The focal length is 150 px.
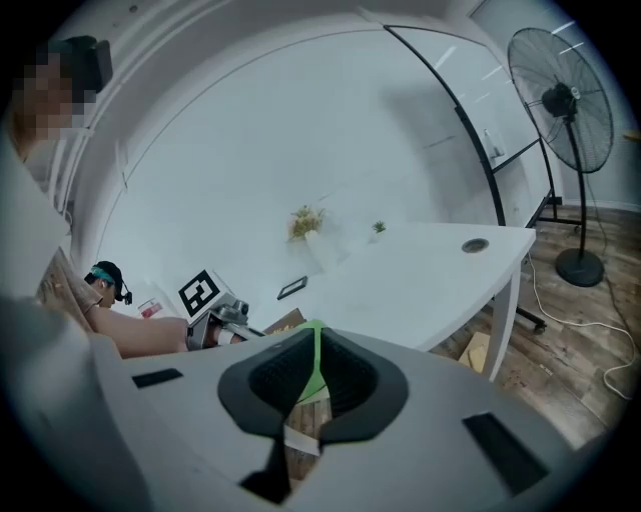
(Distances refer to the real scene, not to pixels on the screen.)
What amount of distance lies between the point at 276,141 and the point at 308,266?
2.208ft

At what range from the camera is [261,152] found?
0.66 m

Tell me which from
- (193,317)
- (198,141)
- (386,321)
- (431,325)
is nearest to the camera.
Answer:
(193,317)

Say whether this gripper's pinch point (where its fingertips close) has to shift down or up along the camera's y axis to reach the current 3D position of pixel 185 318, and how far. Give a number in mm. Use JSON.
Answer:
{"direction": "down", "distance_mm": 26}

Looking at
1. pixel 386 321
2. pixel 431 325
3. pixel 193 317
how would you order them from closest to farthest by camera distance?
pixel 193 317, pixel 431 325, pixel 386 321

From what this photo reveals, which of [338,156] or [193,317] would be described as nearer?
[193,317]

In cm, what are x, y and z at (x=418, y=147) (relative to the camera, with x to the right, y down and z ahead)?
(55.2, -60.5, 65.6)

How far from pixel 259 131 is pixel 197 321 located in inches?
35.30

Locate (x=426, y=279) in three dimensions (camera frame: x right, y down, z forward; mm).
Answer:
(234, 55, 292)

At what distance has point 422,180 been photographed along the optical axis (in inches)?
27.37

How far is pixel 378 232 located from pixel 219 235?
82.4cm

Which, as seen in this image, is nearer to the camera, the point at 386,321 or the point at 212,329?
the point at 212,329

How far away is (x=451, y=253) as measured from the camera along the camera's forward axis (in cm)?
30.8

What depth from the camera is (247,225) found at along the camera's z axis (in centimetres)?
73.3

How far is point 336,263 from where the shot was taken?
0.69 metres

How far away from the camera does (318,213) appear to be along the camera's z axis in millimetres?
710

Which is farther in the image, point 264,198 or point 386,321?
point 264,198

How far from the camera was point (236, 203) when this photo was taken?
27.94 inches

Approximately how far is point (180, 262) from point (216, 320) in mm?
981

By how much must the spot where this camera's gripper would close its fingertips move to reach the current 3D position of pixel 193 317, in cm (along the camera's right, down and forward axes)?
(-14.7, 2.4, 3.8)

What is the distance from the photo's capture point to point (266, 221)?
731 millimetres

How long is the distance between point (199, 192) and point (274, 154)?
48.1cm

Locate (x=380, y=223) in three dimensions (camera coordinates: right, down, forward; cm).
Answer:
(27.8, -14.5, 66.6)

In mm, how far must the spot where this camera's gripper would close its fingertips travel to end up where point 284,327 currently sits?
270

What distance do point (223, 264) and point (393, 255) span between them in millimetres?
846

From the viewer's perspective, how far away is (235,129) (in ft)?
2.05

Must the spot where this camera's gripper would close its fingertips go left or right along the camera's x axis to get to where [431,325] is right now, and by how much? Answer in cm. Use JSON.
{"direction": "right", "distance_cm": 18.1}
